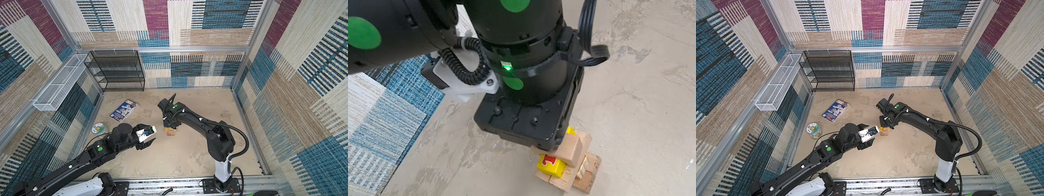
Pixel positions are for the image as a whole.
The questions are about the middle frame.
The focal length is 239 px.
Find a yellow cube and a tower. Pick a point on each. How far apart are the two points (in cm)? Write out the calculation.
Yellow cube: at (549, 166), depth ≈ 29.1 cm
Tower: at (570, 167), depth ≈ 29.9 cm
Offset in the image plane ≈ 2.6 cm
Depth offset = 29.9 - 29.1 = 0.8 cm
Straight-line distance = √(offset in the image plane² + depth offset²) = √(2.6² + 0.8²) = 2.7 cm
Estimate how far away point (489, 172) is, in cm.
42.6
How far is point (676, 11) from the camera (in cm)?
42.7
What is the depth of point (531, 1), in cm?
11.7
